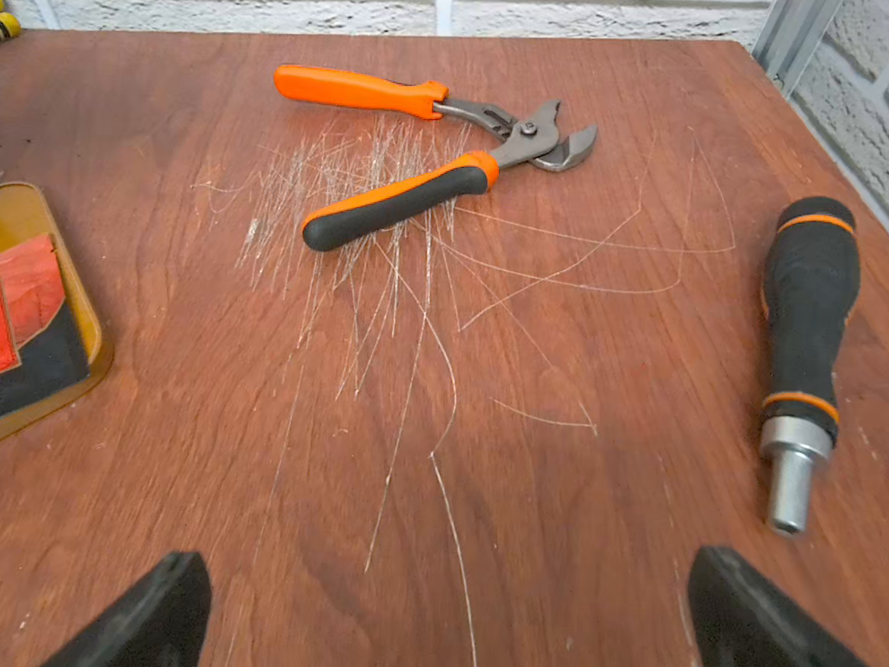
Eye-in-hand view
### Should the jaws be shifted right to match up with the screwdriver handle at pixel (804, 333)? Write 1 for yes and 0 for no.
1

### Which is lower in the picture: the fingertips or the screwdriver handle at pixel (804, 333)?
the fingertips

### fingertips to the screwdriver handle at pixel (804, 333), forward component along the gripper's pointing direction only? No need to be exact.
12 centimeters

